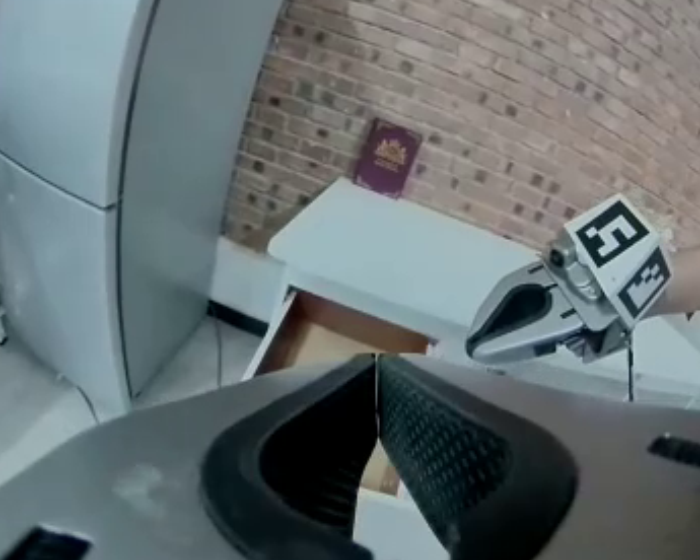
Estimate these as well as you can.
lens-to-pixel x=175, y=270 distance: 84.0 centimeters
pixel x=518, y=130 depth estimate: 80.2 centimeters
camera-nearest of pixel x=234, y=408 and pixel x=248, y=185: pixel x=234, y=408
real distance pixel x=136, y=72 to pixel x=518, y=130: 100.1 centimeters
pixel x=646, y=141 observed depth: 73.5 centimeters
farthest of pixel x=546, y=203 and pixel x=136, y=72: pixel x=546, y=203
